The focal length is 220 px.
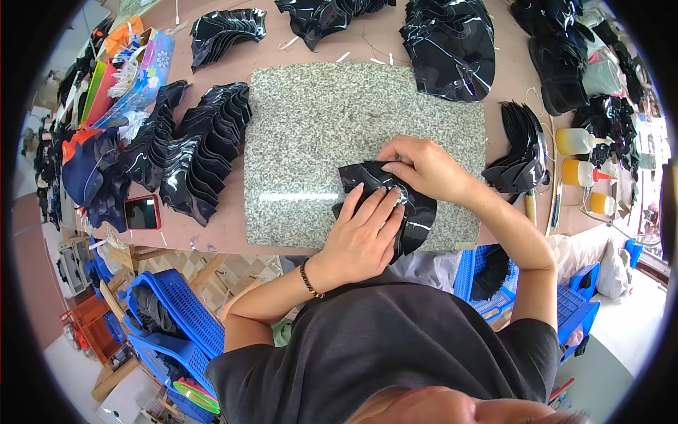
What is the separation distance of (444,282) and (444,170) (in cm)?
24.6

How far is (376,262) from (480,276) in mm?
753

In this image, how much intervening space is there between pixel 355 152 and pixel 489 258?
814 mm

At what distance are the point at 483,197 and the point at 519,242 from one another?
0.10 m

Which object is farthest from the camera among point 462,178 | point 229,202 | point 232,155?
point 229,202

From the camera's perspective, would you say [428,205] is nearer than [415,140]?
No

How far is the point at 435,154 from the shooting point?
23.6cm

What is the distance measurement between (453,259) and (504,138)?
0.27m

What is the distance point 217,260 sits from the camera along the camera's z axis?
872mm

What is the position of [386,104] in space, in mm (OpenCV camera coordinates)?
(65, -163, 294)

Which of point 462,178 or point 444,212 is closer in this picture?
point 462,178

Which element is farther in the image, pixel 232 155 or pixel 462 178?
pixel 232 155

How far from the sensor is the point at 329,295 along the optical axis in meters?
0.31

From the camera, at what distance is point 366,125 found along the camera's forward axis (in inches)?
11.84

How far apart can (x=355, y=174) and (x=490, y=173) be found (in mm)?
230

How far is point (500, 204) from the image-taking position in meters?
0.23

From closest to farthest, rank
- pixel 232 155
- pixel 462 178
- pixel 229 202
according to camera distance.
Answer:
pixel 462 178 < pixel 232 155 < pixel 229 202

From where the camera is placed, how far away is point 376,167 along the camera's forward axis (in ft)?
0.98

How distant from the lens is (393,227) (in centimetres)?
29.0

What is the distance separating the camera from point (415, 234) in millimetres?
316

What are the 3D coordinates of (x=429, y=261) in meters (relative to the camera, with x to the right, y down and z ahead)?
(0.161, 0.093, 0.383)

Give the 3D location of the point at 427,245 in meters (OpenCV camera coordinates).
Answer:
(0.134, 0.053, 0.330)

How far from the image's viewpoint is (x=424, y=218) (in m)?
0.31
